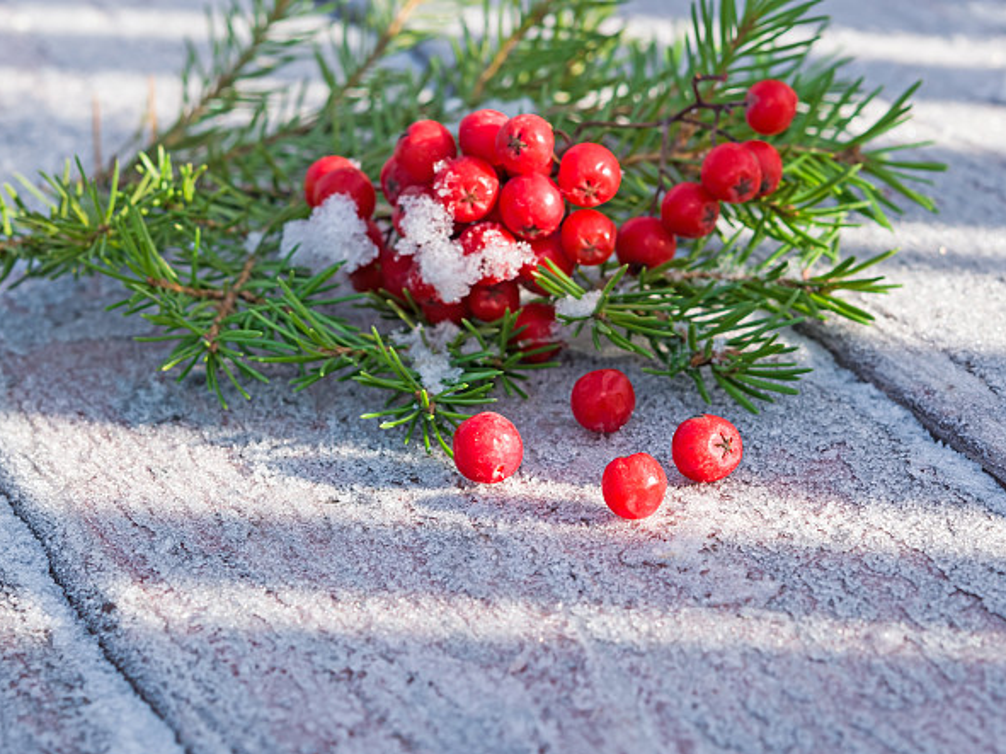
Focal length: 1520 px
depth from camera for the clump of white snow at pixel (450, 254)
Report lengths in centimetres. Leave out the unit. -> 22.3
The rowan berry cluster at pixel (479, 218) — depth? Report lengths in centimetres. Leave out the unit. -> 22.4
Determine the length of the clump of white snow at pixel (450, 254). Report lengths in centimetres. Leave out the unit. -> 1.8
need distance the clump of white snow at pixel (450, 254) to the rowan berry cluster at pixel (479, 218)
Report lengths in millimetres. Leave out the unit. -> 7
